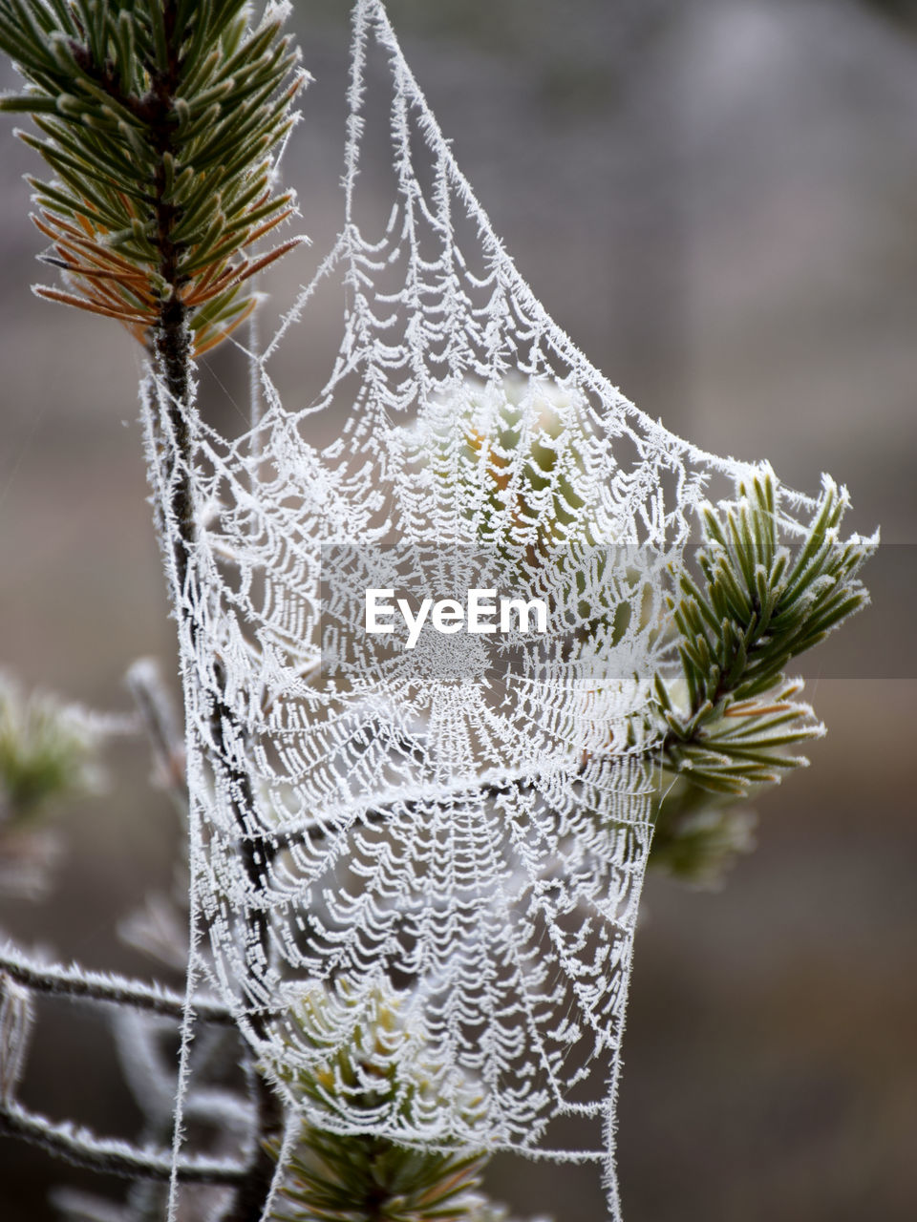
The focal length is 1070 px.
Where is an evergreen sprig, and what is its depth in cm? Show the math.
Pixel: (743, 667)
Endpoints: (681, 873), (824, 476)
Apparent size = √((824 - 681)² + (873 - 476)²) = 422 px
Physical size ≈ 9.5 cm
Distance from the camera = focal length × physical size / apparent size = 1070 × 9.5 / 422 = 24.1 cm
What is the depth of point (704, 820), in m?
0.337
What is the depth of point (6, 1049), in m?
0.258
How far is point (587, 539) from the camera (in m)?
0.286
